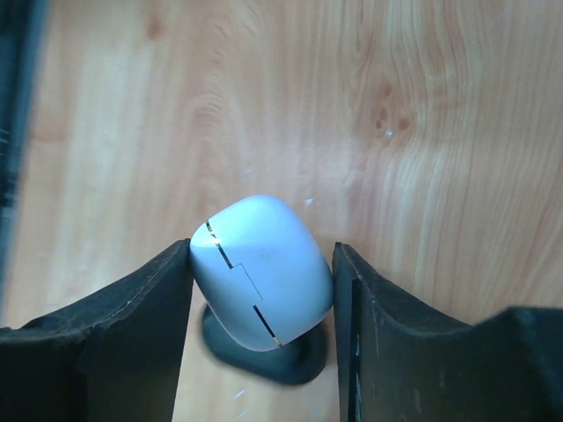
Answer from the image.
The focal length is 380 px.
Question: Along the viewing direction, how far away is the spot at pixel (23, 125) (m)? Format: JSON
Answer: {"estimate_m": 0.296}

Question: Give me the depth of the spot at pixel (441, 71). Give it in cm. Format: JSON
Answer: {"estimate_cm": 17.5}

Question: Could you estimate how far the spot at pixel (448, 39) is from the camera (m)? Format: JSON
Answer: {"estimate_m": 0.175}

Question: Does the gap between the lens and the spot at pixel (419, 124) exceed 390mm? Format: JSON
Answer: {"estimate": false}

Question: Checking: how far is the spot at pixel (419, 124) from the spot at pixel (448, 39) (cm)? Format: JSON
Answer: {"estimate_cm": 4.2}

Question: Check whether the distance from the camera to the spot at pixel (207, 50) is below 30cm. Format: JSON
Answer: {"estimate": true}

